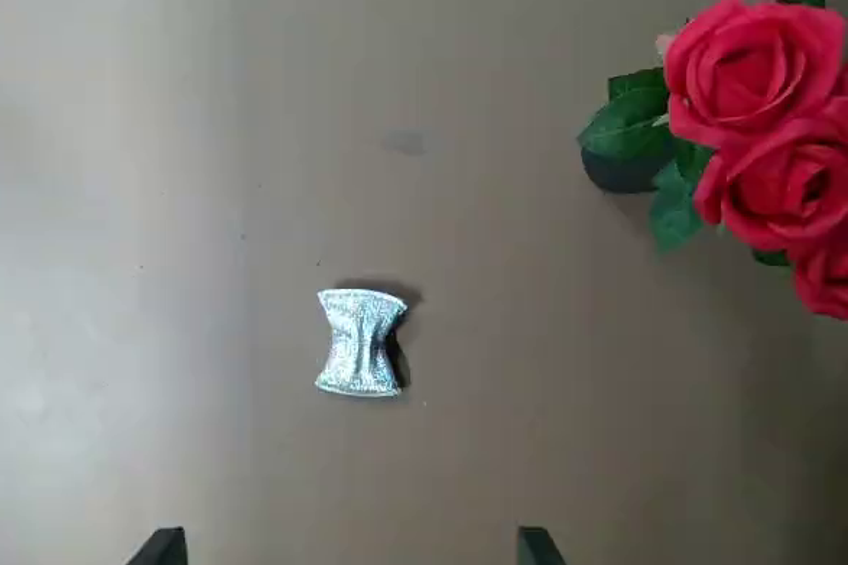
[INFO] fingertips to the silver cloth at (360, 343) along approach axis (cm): 44.2
